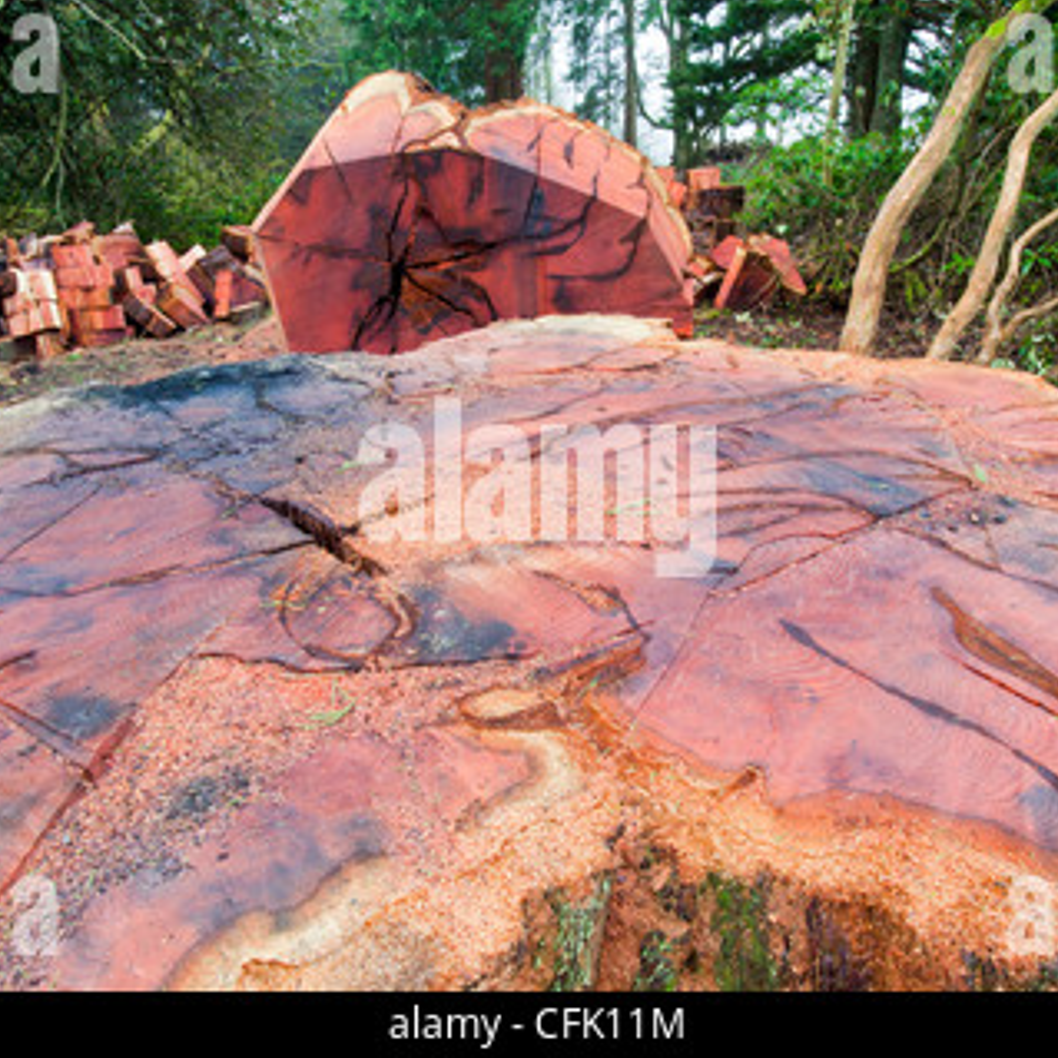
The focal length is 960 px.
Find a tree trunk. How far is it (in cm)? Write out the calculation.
Position in the image: (913, 194)
Edges: (840, 349), (1006, 18)
Size in pixels = sqrt((1006 - 840)**2 + (349 - 18)**2) = 370 px
Physical size ~ 147.9 cm
Depth = focal length * physical size / size in pixels = 960 * 147.9 / 370 = 383.7 cm
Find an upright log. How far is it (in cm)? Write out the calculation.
Position in the image: (462, 223)
Edges: (253, 227), (681, 220)
Size in pixels = sqrt((681 - 253)**2 + (227 - 220)**2) = 428 px
Physical size ~ 131.8 cm
Depth = focal length * physical size / size in pixels = 960 * 131.8 / 428 = 295.6 cm
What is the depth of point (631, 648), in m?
1.33
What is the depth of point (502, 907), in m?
1.15
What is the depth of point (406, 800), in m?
1.20
